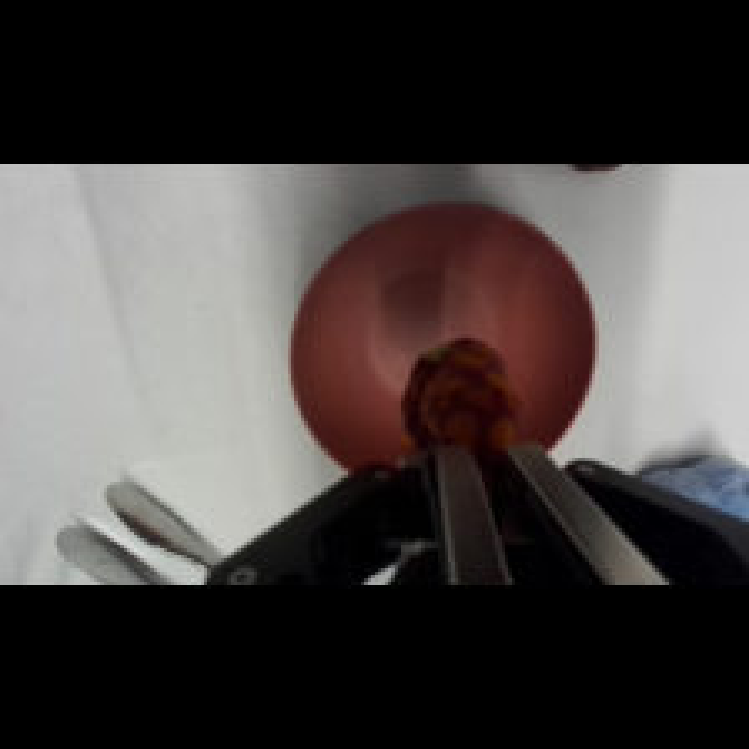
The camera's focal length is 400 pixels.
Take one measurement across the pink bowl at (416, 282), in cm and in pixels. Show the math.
Actual size ≈ 16.7 cm
Edges: (293, 347), (592, 317)
Size in the image = √((592 - 293)² + (347 - 317)²) = 301 px
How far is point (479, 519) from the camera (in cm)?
8.4
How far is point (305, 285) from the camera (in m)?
0.272
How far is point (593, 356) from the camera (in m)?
0.226
